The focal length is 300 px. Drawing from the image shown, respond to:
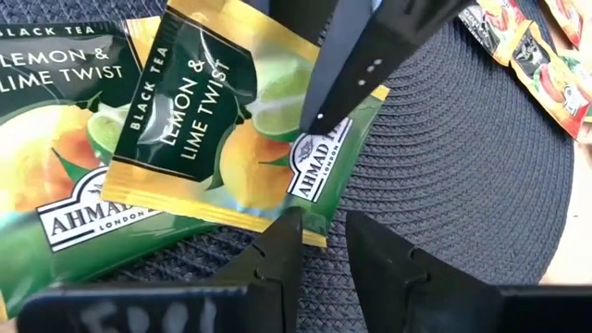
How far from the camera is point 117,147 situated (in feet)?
0.274

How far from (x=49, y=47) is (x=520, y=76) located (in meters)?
0.253

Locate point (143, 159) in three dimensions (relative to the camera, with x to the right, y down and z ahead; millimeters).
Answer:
(-45, -3, 86)

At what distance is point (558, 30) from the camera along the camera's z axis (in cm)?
25.0

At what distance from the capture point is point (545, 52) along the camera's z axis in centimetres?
22.6

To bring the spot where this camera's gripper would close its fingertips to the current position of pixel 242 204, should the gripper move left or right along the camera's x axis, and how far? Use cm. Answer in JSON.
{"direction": "left", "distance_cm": 2.9}

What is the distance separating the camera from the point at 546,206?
18.0cm

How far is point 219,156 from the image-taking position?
0.094 meters

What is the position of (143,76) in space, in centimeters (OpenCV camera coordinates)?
(-4.2, -2.5, 8.1)

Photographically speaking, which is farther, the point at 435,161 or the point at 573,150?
the point at 573,150

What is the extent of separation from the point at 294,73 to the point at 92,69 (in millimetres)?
62

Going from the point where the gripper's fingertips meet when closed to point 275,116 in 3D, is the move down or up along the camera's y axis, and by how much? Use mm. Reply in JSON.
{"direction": "up", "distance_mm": 36}

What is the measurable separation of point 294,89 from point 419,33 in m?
0.039

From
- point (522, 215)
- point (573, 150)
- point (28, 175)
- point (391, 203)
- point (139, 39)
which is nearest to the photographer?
point (28, 175)

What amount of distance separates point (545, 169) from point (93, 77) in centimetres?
24.4

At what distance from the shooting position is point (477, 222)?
15.3 cm

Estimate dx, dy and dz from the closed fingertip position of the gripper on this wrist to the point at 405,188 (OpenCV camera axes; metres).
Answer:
(0.039, -0.010, 0.029)

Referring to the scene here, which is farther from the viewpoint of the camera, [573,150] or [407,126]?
[573,150]

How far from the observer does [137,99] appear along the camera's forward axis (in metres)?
0.082

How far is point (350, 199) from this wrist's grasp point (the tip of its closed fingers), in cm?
1.9

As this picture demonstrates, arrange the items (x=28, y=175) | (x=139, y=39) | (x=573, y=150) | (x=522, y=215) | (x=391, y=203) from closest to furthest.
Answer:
1. (x=28, y=175)
2. (x=139, y=39)
3. (x=391, y=203)
4. (x=522, y=215)
5. (x=573, y=150)

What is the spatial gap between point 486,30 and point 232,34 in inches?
7.41

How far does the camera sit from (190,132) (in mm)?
89

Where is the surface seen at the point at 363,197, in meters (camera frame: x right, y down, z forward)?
(0.028, 0.012, 0.127)

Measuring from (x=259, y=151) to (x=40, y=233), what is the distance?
63 millimetres

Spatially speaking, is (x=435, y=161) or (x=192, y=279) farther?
(x=435, y=161)

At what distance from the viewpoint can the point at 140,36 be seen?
0.099 metres
